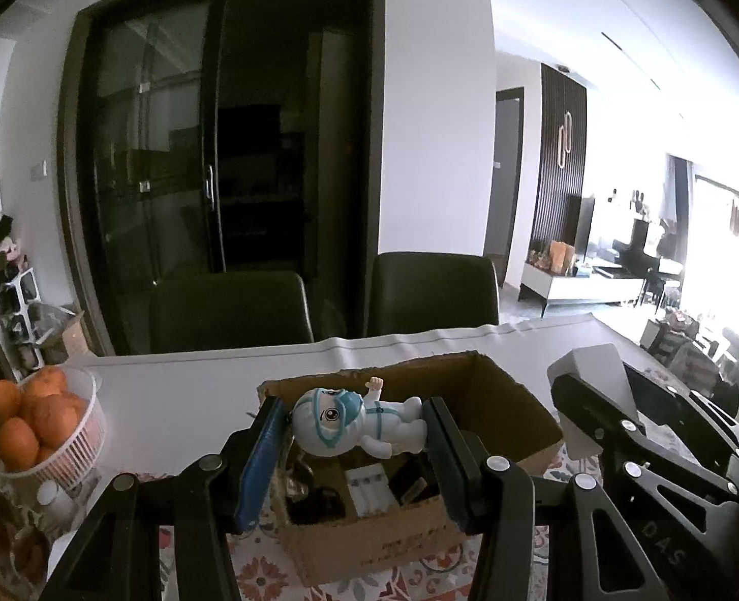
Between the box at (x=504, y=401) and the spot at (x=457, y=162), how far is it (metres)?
1.37 meters
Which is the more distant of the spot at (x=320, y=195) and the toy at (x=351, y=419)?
the spot at (x=320, y=195)
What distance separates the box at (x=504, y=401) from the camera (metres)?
0.29 meters
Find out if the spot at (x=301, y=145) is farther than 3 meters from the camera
no
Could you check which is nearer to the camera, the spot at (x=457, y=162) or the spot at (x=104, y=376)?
the spot at (x=104, y=376)
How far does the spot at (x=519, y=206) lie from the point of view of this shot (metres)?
2.70 meters
